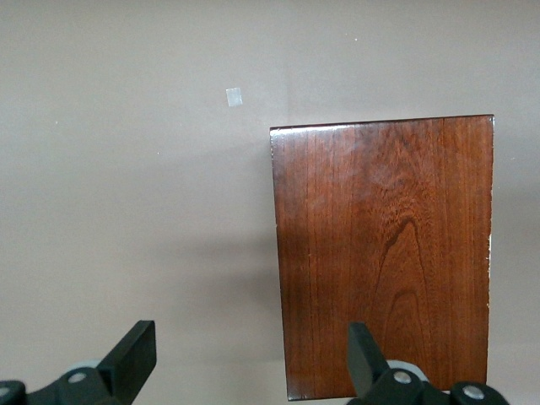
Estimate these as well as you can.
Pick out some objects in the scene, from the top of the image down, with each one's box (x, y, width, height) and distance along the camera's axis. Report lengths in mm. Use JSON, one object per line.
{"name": "small white tape piece", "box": [226, 88, 16, 19], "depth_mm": 563}
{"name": "brown wooden board", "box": [270, 116, 224, 284], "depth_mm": 383}

